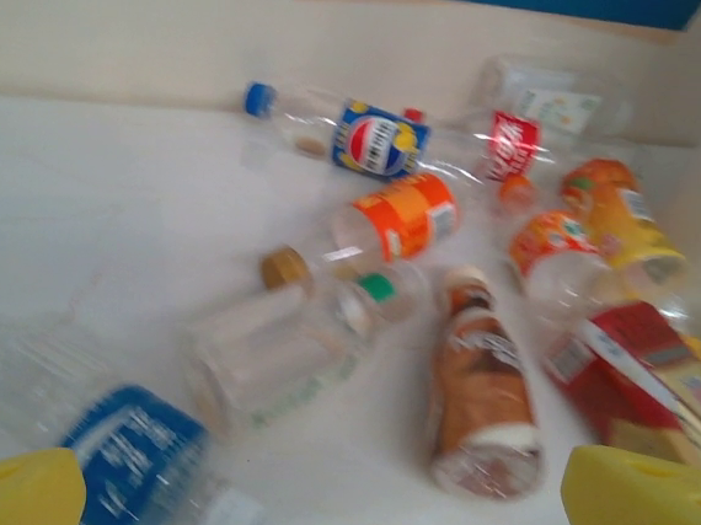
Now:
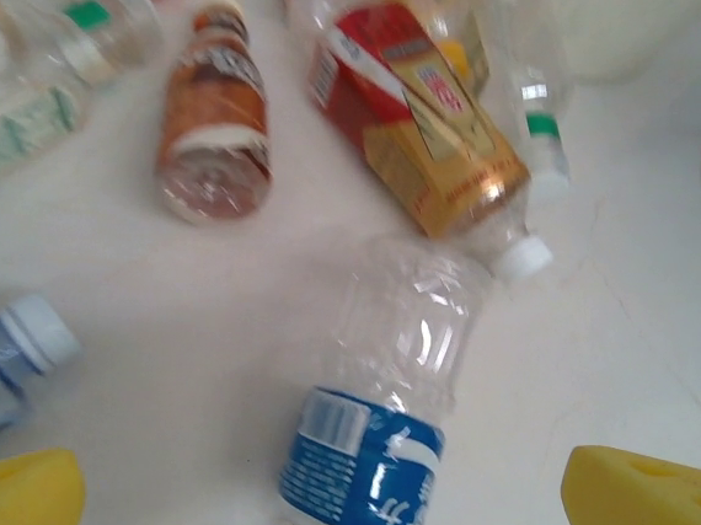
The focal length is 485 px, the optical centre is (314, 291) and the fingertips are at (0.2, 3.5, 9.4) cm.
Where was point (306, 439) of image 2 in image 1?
out of view
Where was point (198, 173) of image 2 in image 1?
[478, 461]
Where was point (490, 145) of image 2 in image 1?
out of view
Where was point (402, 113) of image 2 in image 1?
[672, 423]
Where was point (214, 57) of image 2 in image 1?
[494, 347]
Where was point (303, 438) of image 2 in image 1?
out of view
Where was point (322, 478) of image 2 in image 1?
out of view
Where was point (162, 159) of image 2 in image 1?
[446, 440]
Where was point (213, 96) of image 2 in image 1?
[498, 389]
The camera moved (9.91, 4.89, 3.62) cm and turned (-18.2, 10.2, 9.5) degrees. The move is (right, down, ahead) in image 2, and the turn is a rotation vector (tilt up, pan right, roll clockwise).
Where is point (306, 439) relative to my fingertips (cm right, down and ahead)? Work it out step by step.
Same point in image 1: out of view, so can't triangulate
Depth ≈ 18.7 cm
Right of the camera = (x - centre x) × depth / focal length = (306 - 314) × 18.7 / 485 = -0.3 cm
Down from the camera = (y - centre y) × depth / focal length = (439 - 291) × 18.7 / 485 = 5.7 cm
Offset = (right, down, depth) - fingertips = (-0.3, 5.7, 18.7) - (0.2, 3.5, 9.4) = (-0.5, 2.2, 9.3) cm
Between the fingers? no
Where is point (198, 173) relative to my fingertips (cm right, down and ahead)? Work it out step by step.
Same point in image 1: (478, 461)
Lens distortion: small
Corrected for the turn = (478, 461) rotated by (18.2, -10.2, -9.5) degrees = (392, 278)
Shift in x = 392 - 198 = 194 px
Pixels from centre = 392 - 314 = 78 px
Depth = (focal length × move right - pixels from centre × move ahead) / shift = (485 × 9.91 - 78 × 3.62) / 194 = (4806.35 - 282.36) / 194 = 4523.99 / 194 = 23.3 cm
Right of the camera = (x - centre x) × depth / focal length = (198 - 314) × 23.3 / 485 = -5.6 cm
Down from the camera = (y - centre y) × depth / focal length = (173 - 291) × 23.3 / 485 = -5.7 cm
Offset = (right, down, depth) - fingertips = (-5.6, -5.7, 23.3) - (0.2, 3.5, 9.4) = (-5.8, -9.2, 13.9) cm
Between the fingers? no
